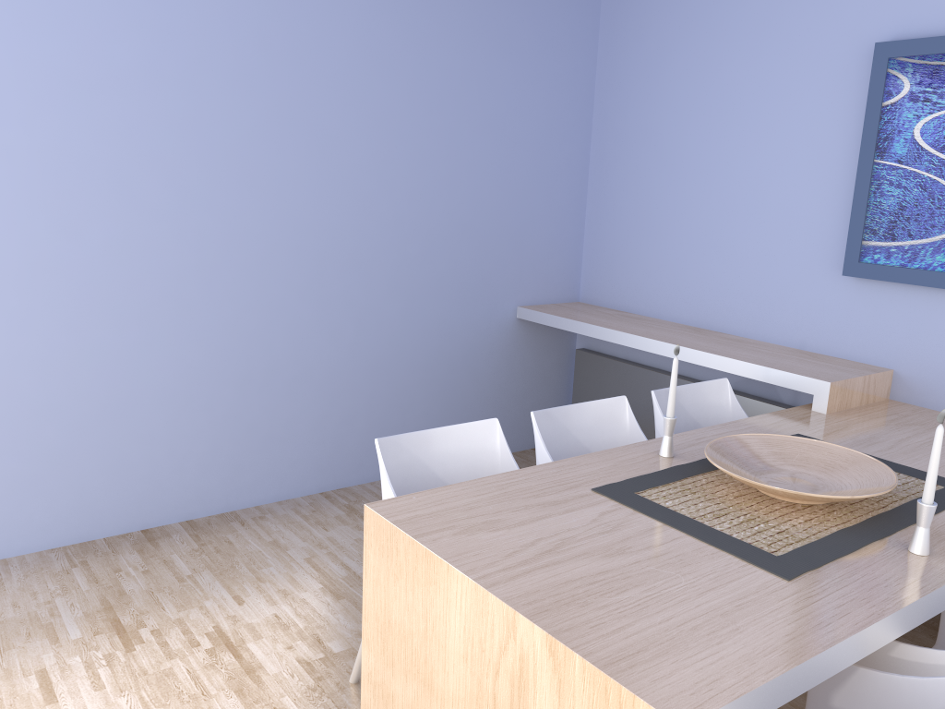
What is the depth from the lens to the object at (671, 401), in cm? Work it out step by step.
Opposite edges: (675, 346), (665, 457)
Physical size parallel to the image plane ≈ 33.8 cm
Size in the image = √((675 − 665)² + (457 − 346)²) = 111 px
Focal length ≈ 820 px
Depth = focal length × physical size / size in the image = 820 × 33.8 / 111 = 249.7 cm
